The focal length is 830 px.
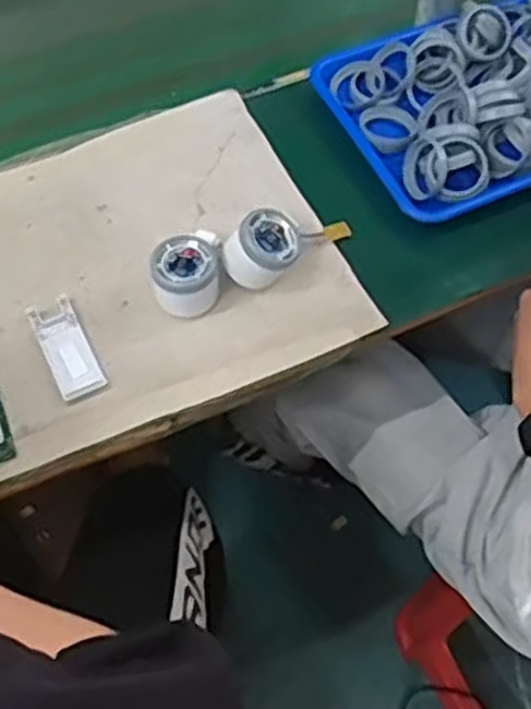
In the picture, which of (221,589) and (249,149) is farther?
(221,589)

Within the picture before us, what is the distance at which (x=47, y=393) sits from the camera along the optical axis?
0.717 meters

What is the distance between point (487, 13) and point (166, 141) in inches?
15.08

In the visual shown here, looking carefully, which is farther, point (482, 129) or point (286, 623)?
point (286, 623)

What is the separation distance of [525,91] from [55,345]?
56.1 cm

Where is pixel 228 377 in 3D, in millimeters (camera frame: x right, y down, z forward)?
(-33, 20, 731)

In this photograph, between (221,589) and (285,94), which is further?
(221,589)

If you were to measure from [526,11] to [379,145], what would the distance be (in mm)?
260

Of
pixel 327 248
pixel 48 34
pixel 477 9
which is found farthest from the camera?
pixel 48 34

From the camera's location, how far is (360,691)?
1337 mm

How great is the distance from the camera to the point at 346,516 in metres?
1.468

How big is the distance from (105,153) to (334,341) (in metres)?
0.333

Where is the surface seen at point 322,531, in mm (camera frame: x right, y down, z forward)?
(99, 308, 1466)

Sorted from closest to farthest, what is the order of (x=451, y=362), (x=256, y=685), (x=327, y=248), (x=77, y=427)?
(x=77, y=427) → (x=327, y=248) → (x=256, y=685) → (x=451, y=362)

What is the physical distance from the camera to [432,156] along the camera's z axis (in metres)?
0.824

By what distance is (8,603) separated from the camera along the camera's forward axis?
1.762 ft

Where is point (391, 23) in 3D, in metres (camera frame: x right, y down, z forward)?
(0.161, -0.420, 1.033)

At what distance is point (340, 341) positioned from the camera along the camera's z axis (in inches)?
29.63

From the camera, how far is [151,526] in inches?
36.75

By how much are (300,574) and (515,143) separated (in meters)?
0.866

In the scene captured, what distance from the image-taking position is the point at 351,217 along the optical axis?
2.725 ft

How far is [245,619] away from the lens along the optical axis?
139.1 cm

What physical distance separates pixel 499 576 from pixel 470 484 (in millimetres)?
88
